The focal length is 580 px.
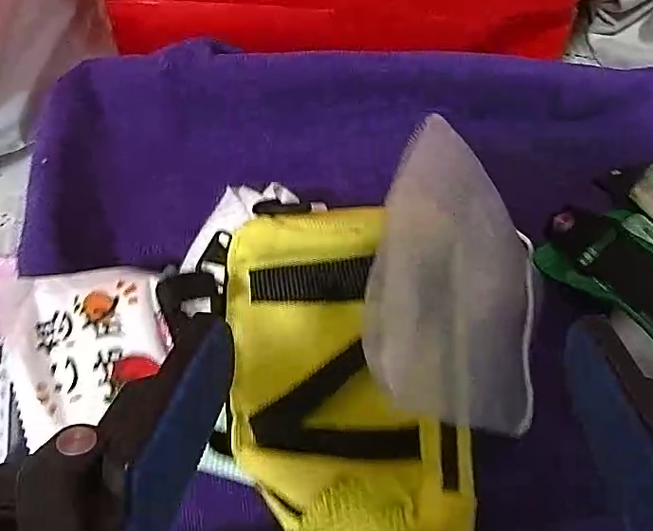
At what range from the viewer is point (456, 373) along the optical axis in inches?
6.52

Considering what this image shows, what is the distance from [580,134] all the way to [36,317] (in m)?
0.26

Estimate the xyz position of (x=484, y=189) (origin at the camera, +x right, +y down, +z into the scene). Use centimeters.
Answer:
(5.5, -2.6, 19.6)

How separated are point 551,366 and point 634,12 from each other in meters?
0.20

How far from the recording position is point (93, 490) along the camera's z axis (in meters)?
0.08

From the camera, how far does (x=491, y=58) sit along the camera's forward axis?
0.25 meters

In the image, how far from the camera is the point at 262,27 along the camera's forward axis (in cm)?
24.3

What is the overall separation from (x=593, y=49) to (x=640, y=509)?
12.37 inches

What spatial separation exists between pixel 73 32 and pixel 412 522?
9.80 inches

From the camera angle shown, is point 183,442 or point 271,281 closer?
point 183,442

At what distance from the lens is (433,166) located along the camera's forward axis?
172 mm

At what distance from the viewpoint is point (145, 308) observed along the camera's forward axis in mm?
192

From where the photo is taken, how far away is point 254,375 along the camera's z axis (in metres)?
0.17

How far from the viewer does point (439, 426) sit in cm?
16.2

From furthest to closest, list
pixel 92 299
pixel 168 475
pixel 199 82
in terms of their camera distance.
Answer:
1. pixel 199 82
2. pixel 92 299
3. pixel 168 475

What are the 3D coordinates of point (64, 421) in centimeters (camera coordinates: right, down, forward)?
(-8.4, 5.2, 17.1)

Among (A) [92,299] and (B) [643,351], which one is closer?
(A) [92,299]

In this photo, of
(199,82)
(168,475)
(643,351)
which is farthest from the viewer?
(199,82)

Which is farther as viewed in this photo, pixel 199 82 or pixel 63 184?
pixel 199 82

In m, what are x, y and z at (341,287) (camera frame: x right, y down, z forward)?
(0.004, 0.007, 0.177)

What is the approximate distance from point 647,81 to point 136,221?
10.20 inches

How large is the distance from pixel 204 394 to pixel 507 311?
0.13 meters

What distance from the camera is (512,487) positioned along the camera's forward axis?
205 millimetres
